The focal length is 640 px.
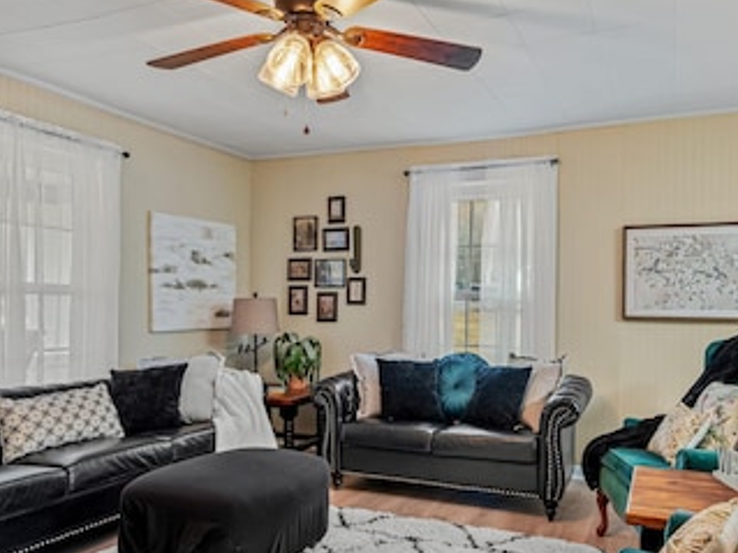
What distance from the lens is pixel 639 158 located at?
426 centimetres

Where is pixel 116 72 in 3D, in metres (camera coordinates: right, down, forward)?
(-1.40, -1.15, 3.83)

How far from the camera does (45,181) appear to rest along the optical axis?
4.04 meters

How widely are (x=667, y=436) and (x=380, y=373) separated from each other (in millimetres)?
1967

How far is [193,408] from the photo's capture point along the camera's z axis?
411cm

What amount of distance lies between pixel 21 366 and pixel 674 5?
390 cm

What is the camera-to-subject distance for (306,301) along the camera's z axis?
5532 millimetres

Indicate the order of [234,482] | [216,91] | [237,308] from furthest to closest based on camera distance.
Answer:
[237,308] > [216,91] > [234,482]

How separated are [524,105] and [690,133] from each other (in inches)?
45.7

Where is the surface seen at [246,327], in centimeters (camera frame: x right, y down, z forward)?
(-91, 40, 500)

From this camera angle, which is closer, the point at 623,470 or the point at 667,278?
the point at 623,470

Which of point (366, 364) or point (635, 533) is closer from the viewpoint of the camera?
point (635, 533)

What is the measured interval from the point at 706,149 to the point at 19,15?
12.9ft

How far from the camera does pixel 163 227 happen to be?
4905 millimetres

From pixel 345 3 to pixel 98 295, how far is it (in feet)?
9.43

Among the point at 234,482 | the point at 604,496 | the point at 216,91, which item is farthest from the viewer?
the point at 216,91

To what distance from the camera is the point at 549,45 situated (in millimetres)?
3115

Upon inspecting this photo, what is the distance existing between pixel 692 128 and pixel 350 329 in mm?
2985

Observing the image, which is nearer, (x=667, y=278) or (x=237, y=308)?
(x=667, y=278)

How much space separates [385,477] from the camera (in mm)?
4077

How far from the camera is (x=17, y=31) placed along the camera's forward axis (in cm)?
330

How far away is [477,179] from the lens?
4.79m

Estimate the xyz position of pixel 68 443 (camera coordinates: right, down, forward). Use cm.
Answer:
(-155, 88, 348)
